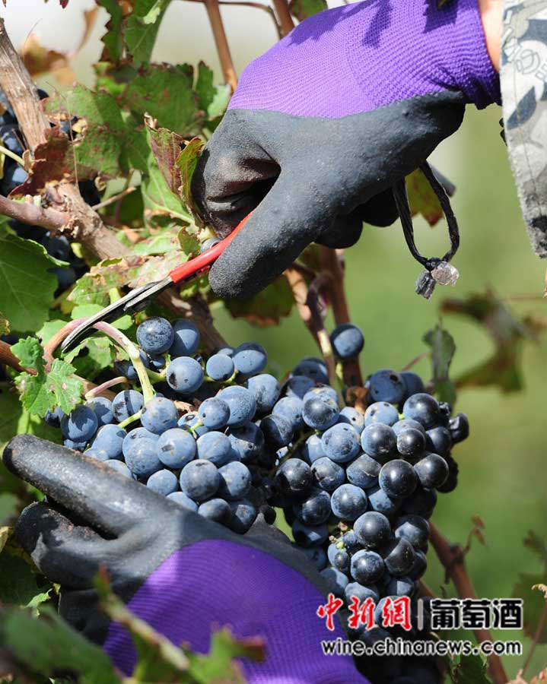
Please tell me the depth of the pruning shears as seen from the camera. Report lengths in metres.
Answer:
Approx. 0.444 metres.
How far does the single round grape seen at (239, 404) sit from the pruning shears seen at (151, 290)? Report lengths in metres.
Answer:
Approx. 0.058 metres.
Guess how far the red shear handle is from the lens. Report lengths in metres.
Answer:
Approx. 0.448 metres.
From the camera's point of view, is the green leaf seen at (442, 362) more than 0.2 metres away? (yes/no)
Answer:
Yes.
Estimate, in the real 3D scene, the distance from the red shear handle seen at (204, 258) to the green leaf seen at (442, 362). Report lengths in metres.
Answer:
Approx. 0.148 metres.
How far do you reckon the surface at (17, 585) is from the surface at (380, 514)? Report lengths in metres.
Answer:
Approx. 0.146 metres.
